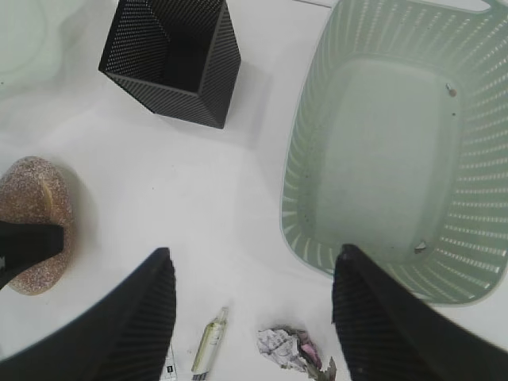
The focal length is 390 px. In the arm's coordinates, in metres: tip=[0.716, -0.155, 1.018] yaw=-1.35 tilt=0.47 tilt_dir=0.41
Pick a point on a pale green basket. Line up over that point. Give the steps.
Pale green basket: pixel (398, 162)
Where the gripper would land: (271, 211)
Gap right in the picture ≈ 0.112 m
Gap up in the picture ≈ 0.042 m
Picture right, in the arm's axes = (cos(yaw), sin(yaw)) = (cos(-1.35), sin(-1.35)) = (0.219, -0.976)
Picture up, in the arm's axes = (-sin(yaw), cos(yaw)) = (0.976, 0.219)
Move = gap right · picture right + gap up · picture up = 0.112 · (0.219, -0.976) + 0.042 · (0.976, 0.219) = (0.066, -0.100) m
New position = tip + move = (0.716, -0.155) + (0.066, -0.100) = (0.782, -0.255) m
Distance to move = √(0.066² + (-0.100)²) = 0.120 m
Lined up before the move (within 0.02 m)? 0.120 ≥ 0.02, so no
